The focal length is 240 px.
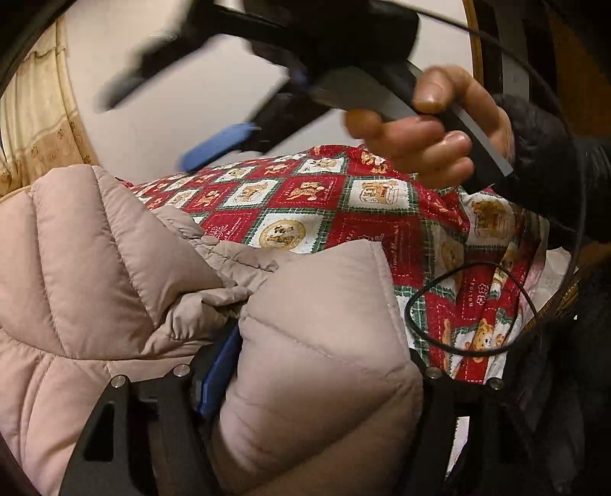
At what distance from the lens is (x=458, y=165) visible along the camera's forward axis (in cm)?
10.8

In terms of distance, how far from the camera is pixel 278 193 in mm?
327

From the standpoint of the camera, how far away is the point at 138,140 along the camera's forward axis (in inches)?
54.92

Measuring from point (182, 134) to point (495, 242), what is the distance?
6.085ft

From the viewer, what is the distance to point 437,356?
4.90 inches

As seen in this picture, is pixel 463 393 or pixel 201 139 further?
pixel 201 139

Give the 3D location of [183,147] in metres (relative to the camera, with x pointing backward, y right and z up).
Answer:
(-1.435, -0.931, 0.867)

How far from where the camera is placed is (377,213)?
0.807 feet

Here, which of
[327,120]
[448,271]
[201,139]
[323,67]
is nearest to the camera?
[323,67]

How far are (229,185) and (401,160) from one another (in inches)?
13.92

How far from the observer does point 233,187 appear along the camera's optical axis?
1.270ft

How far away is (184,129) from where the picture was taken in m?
1.325

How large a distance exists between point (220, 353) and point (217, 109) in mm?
1611

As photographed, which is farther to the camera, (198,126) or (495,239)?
(198,126)

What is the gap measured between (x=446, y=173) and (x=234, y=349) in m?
0.145

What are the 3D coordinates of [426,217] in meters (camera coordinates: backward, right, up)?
(-0.223, 0.126, 0.047)

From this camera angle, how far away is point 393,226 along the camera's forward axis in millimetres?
224

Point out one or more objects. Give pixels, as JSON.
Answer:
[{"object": "dark quilted sleeve", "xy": [554, 164]}]
